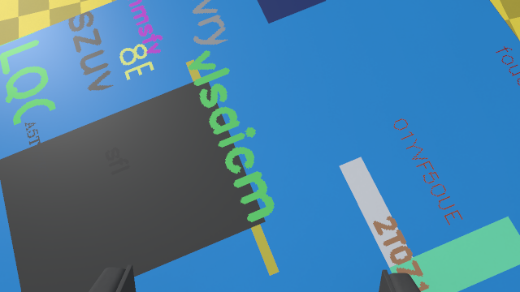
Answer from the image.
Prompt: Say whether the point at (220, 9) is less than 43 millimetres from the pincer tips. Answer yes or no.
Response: no

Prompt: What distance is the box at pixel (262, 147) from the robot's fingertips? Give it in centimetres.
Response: Approximately 4.8 centimetres.

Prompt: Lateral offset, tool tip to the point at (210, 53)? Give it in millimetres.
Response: 18 millimetres left or so.

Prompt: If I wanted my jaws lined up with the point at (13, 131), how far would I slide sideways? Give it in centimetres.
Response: It's 8.8 centimetres left.

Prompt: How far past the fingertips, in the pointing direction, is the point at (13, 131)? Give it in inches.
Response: 2.1 inches.

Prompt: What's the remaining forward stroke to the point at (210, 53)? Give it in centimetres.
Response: Looks like 6.7 centimetres.

